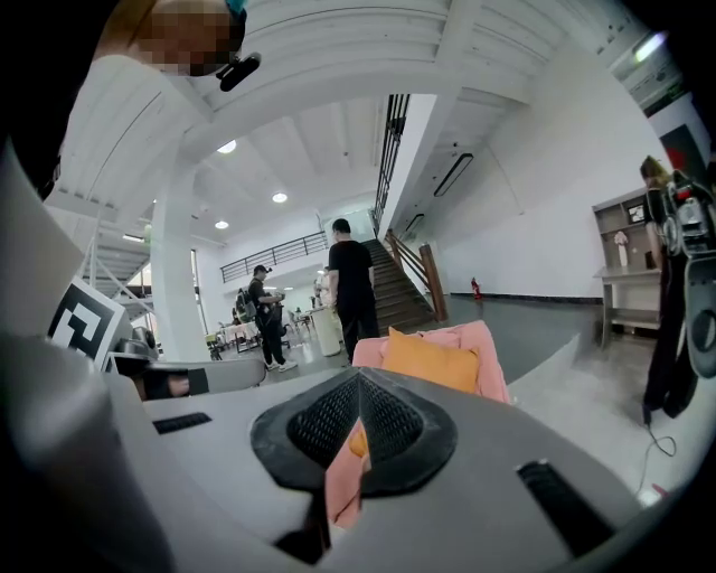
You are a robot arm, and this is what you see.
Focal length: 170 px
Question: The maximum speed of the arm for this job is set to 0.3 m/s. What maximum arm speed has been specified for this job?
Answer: 0.3 m/s.

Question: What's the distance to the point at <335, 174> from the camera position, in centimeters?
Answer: In this image, the depth of the point at <335, 174> is roughly 610 cm.

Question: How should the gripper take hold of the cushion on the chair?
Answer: It should pinch the soft fabric gently near an edge or corner and lift it slowly.

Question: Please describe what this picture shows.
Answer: The picture shows a wide-angle view from a gripper in a bright, white-walled hall, with several people, a staircase and a pink seat in view.

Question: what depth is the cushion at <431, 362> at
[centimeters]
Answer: Measured from the camera, the cushion at <431, 362> is 55 cm away.

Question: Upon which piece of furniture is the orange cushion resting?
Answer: On the pink chair.

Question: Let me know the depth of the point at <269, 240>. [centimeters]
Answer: Seen from the camera, the point at <269, 240> lies at a depth of 665 cm.

